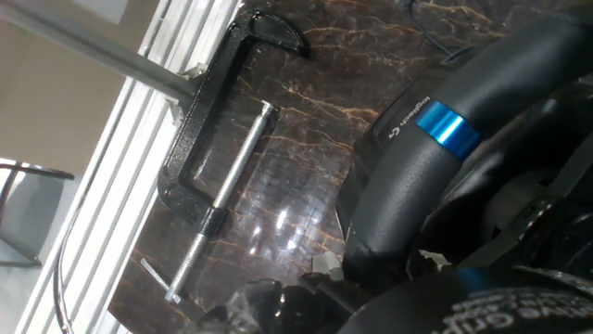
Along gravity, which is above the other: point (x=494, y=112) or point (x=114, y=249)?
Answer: point (x=494, y=112)
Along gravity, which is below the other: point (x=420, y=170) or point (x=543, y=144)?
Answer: point (x=543, y=144)
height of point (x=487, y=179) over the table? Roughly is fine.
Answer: 0.15 m
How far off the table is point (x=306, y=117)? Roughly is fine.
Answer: 0.00 m
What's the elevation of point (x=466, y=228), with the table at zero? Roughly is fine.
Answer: 0.14 m
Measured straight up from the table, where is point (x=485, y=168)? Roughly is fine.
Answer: 0.15 m
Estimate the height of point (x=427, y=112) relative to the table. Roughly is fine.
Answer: 0.27 m
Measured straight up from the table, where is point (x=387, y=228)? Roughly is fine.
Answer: 0.26 m
